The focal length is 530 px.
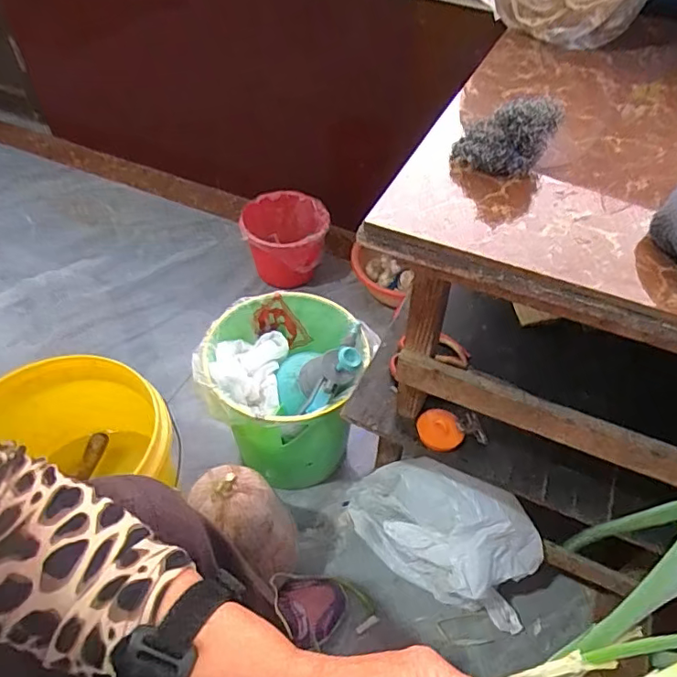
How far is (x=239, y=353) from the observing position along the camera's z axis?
818 millimetres

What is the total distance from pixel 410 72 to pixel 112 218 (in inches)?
33.51

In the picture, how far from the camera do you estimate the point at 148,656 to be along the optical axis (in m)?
0.27

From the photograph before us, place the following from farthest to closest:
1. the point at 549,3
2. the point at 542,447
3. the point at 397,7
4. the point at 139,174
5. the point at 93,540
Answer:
the point at 139,174 > the point at 397,7 > the point at 549,3 > the point at 542,447 > the point at 93,540

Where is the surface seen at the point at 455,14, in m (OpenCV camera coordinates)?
(0.219, -0.607, 1.012)

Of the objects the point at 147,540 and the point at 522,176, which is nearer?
the point at 147,540

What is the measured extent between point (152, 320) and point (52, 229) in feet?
1.48

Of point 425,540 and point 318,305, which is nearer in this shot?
point 425,540

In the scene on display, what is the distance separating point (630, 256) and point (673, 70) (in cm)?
38.5

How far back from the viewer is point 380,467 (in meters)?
0.77

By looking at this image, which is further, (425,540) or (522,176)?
(425,540)

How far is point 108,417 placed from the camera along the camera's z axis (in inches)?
33.46

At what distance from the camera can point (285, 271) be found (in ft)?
3.76

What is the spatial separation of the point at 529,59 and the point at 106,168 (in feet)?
4.05

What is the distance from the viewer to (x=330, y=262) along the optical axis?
4.389 ft

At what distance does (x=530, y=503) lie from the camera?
0.59 metres

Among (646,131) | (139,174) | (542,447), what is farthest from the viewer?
(139,174)

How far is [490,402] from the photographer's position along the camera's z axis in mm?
543

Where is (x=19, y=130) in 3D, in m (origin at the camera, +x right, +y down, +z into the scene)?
(-1.016, -0.662, 1.720)

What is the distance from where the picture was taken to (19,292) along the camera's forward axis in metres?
1.21

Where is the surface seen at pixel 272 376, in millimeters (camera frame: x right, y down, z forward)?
(-102, 59, 814)

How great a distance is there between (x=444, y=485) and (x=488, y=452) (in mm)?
99

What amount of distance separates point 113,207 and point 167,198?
143 mm
